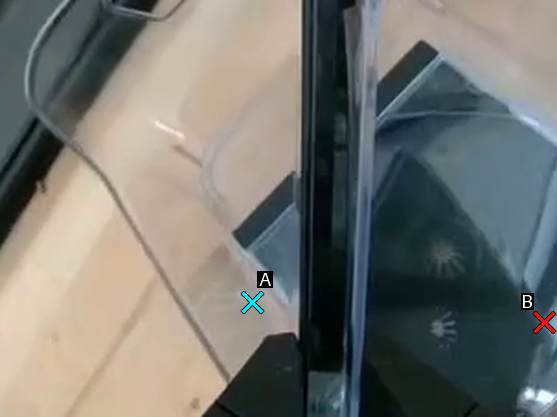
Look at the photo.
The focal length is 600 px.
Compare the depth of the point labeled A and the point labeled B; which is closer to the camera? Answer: the point labeled B
